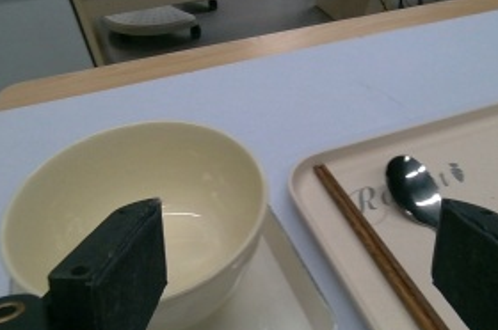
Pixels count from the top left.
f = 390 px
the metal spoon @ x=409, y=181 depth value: 250 mm
